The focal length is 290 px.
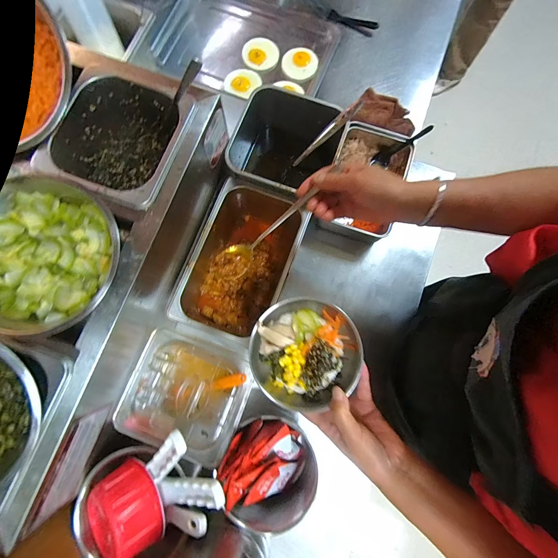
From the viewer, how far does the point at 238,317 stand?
20.17 inches

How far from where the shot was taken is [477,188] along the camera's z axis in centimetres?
32.8

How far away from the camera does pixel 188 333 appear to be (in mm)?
458

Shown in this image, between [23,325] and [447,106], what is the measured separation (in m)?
2.008

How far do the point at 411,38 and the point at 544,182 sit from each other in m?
0.639

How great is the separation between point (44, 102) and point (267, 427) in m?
0.536

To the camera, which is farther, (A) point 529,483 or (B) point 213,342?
(B) point 213,342

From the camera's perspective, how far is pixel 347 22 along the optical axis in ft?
2.356

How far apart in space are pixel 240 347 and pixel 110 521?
0.854 feet

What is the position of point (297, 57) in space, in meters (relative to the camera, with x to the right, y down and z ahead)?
(0.044, -0.533, 0.693)

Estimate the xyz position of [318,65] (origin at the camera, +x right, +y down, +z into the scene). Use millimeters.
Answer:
(95, -512, 692)

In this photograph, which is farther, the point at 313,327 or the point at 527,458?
the point at 313,327

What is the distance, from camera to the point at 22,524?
30.1cm

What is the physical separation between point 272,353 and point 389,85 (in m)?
0.708

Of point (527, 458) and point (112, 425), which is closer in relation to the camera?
point (527, 458)

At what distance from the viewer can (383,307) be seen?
1.809 feet

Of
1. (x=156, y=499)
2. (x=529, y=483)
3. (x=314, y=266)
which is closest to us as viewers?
(x=529, y=483)

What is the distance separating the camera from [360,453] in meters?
0.319

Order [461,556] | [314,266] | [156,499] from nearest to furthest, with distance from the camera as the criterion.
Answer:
[461,556]
[156,499]
[314,266]

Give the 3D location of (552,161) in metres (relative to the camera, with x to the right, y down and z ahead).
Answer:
(1.676, -0.721, 1.767)

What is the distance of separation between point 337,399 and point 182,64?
81.8cm

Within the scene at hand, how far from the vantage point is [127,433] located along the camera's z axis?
41.5 centimetres

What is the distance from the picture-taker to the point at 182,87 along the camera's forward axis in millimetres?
371
